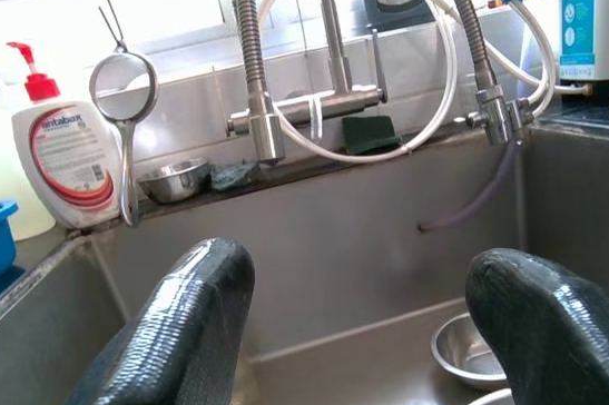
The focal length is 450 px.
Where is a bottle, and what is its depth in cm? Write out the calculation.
Position in the image: (68, 151)
Opposite edges: (40, 73), (94, 224)
Size in the image = sqrt((94 - 40)^2 + (224 - 73)^2) = 160 px
True size ≈ 16.4 cm
Distance = focal length * true size / size in the image = 450 * 16.4 / 160 = 46.1 cm
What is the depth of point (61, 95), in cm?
46.5
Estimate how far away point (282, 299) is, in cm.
55.6
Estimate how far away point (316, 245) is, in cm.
54.4
